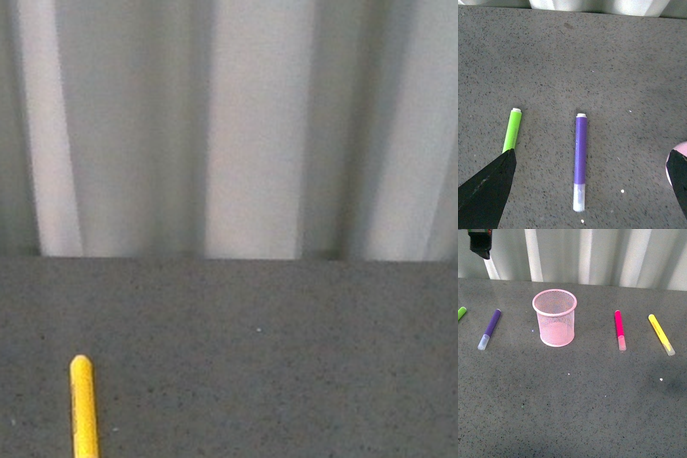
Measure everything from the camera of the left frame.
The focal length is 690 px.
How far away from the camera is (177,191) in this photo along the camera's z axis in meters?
0.657

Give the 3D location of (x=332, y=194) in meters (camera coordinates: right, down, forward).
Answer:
(0.099, -0.034, 0.682)

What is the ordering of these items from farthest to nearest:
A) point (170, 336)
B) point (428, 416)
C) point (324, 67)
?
point (324, 67)
point (170, 336)
point (428, 416)

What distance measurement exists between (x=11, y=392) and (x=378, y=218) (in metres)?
0.369

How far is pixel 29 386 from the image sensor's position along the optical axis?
49.1 cm

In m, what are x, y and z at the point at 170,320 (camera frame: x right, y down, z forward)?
(-0.049, 0.076, 0.571)

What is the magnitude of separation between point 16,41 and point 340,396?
1.261ft

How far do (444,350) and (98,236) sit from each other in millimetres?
317

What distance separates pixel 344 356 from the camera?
546 millimetres

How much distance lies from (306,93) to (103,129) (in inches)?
6.93

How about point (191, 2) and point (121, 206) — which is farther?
point (121, 206)

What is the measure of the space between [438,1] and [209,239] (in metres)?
0.286

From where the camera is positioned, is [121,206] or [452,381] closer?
[452,381]

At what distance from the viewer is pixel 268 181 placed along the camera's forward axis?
62.3 cm

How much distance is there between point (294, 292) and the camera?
2.027 feet

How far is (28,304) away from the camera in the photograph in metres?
0.579

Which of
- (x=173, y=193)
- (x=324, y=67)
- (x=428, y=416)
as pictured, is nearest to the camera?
(x=428, y=416)

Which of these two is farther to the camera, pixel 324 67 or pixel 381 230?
pixel 381 230

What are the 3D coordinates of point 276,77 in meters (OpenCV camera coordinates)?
(0.039, -0.126, 0.573)

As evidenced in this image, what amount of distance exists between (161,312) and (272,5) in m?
0.267

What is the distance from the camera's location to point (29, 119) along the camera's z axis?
23.09 inches

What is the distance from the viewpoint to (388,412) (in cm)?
49.5

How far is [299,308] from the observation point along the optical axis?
59.8cm
